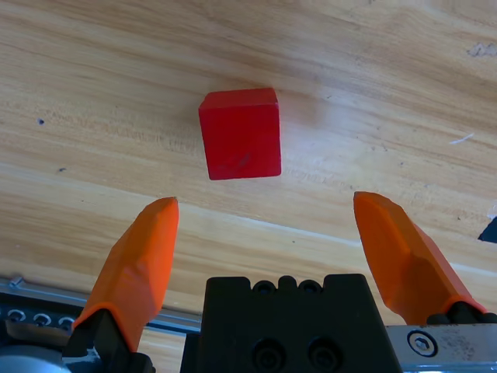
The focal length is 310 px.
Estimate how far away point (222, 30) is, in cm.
16.8
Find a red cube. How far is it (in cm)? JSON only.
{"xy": [241, 134], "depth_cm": 15.5}
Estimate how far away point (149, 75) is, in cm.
18.0
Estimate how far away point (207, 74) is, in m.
0.18
